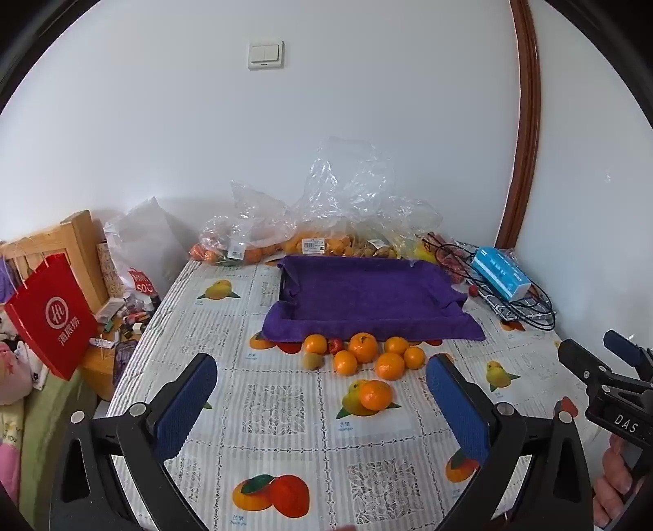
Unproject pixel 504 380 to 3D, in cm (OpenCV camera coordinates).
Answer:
(30.4, 16.1, 31.3)

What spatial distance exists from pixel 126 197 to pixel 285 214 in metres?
0.577

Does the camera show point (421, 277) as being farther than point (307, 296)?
Yes

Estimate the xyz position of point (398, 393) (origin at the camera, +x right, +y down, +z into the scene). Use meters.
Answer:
(0.106, 0.152, 0.312)

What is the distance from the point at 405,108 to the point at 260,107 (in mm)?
370

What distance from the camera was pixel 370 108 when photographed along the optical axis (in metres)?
0.515

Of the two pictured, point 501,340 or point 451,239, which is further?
point 451,239

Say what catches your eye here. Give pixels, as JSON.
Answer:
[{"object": "shallow tray", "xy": [286, 281]}]

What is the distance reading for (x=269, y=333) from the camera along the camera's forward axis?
14.72 inches

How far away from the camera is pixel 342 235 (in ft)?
1.936

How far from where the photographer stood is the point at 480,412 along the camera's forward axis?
6.4cm

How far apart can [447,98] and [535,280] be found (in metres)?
0.600

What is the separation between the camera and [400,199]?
0.435m

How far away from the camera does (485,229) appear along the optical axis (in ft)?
2.348

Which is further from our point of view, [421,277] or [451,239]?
[451,239]

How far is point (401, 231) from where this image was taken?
1.643 feet

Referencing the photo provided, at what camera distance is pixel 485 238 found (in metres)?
0.736

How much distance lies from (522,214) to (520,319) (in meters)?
0.413
